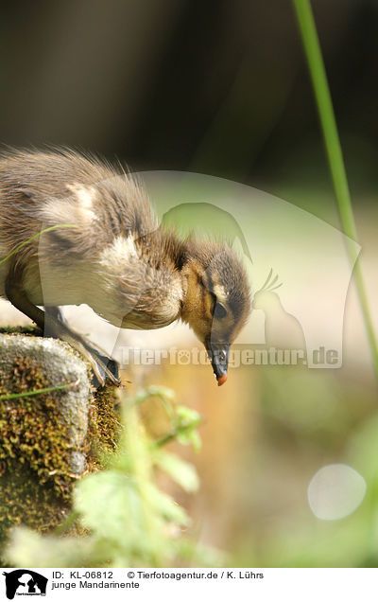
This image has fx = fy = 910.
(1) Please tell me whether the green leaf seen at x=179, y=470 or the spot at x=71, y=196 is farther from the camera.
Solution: The spot at x=71, y=196 is deeper.
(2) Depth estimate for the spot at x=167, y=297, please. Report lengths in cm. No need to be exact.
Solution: That's 33 centimetres.
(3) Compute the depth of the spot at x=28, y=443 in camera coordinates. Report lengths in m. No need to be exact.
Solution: Somewhere near 0.28 metres.
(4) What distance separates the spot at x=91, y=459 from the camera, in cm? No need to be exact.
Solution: Roughly 29 centimetres from the viewpoint.
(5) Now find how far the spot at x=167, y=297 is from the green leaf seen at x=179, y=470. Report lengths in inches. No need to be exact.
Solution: Just about 3 inches.
